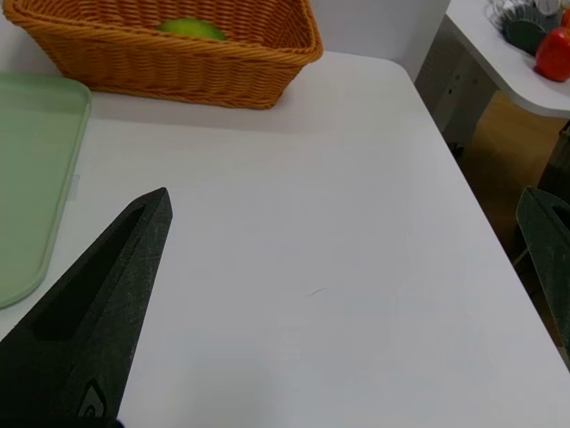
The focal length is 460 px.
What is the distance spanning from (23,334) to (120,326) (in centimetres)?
1.7

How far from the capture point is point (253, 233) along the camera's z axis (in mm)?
389

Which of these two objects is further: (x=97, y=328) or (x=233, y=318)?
(x=233, y=318)

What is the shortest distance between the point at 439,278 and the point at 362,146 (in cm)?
18.3

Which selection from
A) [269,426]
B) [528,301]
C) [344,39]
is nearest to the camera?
[269,426]

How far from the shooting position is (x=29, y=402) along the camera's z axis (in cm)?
6.3

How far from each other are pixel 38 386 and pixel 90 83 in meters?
0.470

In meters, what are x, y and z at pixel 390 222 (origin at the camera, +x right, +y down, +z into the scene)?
(0.101, 0.008, 0.431)

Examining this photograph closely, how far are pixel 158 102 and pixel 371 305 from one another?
0.309 meters

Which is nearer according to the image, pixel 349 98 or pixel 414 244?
pixel 414 244

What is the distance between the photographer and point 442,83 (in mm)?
1027

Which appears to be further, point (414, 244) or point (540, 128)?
point (540, 128)

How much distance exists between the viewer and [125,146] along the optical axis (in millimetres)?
434

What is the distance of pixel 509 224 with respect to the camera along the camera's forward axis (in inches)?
62.67

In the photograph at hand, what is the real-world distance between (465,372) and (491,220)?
1.392 metres

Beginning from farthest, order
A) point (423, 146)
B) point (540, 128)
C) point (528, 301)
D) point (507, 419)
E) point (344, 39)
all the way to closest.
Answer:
point (540, 128), point (344, 39), point (423, 146), point (528, 301), point (507, 419)

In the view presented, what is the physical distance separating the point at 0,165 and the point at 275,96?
271 millimetres

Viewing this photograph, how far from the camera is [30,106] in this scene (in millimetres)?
444

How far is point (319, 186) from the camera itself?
1.465 feet

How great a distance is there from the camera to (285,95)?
21.59 inches

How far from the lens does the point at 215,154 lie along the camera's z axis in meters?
0.451

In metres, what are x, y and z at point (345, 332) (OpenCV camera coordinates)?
(0.046, 0.089, 0.338)

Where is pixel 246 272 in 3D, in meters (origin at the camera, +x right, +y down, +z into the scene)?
(-0.030, 0.046, 0.359)
